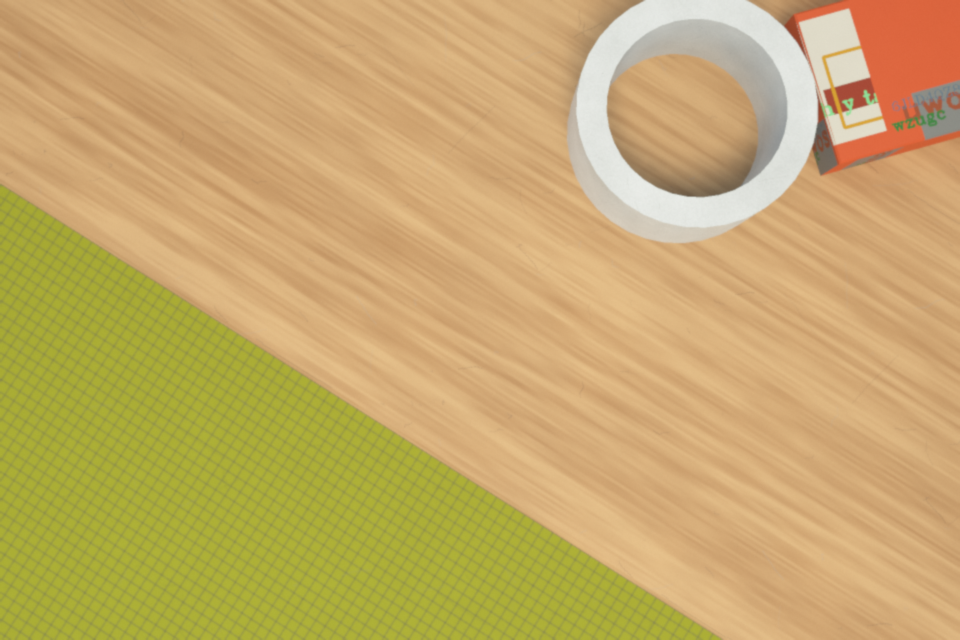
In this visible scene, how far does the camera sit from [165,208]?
50.2cm

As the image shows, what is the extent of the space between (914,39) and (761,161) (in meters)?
0.085

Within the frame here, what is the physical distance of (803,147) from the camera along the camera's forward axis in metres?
0.456

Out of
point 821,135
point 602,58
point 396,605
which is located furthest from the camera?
point 396,605

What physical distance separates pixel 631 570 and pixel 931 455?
146mm

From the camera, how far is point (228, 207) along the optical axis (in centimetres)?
50.2

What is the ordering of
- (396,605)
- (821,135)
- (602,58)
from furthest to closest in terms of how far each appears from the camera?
(396,605) > (821,135) > (602,58)

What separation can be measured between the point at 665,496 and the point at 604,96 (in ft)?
0.591

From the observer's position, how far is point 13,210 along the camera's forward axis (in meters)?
1.202

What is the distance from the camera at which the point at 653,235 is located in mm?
489

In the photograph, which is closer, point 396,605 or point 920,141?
point 920,141

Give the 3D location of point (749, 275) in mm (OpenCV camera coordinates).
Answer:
(124, -20, 501)

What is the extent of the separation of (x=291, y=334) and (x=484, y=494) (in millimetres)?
715

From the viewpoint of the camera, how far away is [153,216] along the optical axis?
1.646 ft

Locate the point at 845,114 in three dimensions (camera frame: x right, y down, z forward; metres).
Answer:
(0.160, -0.090, 0.477)

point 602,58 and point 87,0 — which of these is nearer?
point 602,58

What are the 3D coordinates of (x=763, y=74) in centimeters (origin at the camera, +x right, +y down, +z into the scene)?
(12.3, -10.7, 47.6)

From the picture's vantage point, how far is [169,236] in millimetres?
501

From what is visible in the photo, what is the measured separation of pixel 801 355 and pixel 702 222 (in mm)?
90

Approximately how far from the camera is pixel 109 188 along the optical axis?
1.649 feet

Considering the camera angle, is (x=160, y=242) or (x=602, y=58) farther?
(x=160, y=242)

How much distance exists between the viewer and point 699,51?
0.499 metres

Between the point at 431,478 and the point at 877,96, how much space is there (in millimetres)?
790
